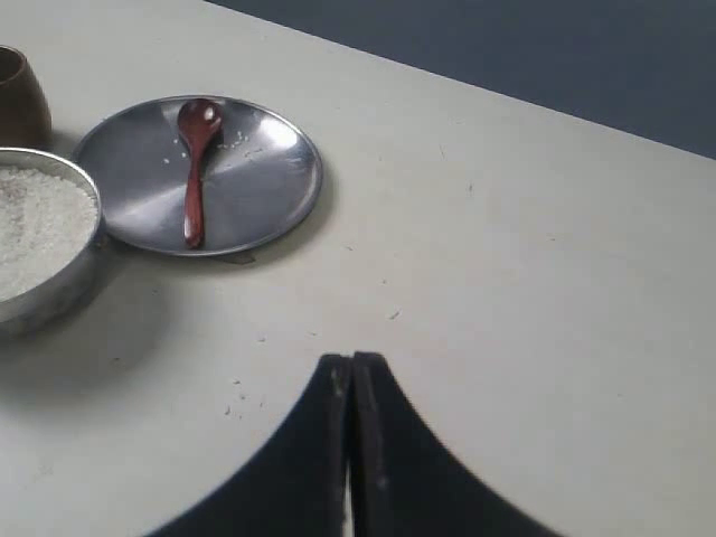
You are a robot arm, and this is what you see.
Can you measure the spot at (382,217) to the spot at (523,413)? Measure in inches. A rough figure will do.
8 inches
Can you measure the spot at (540,96) to the spot at (253,382)? Measure in inches. A rough figure will do.
18 inches
Can you measure the spot at (97,346) to the spot at (625,147)? Measure in inches. A rough figure will do.
21 inches
what is distance of the spot at (145,147) to the camera
Measure in inches. A rough figure will do.
19 inches
What distance is the spot at (625,147) from the camera at? Measure in inches. A rough figure will do.
23 inches
Range to the spot at (523,413)? Measure in inches. A rough figure will do.
14 inches
what is distance of the spot at (540,96) to the camera
Measure in inches. A rough figure will do.
24 inches
The spot at (97,346) or the spot at (382,217): which one is nearer the camera?
The spot at (97,346)
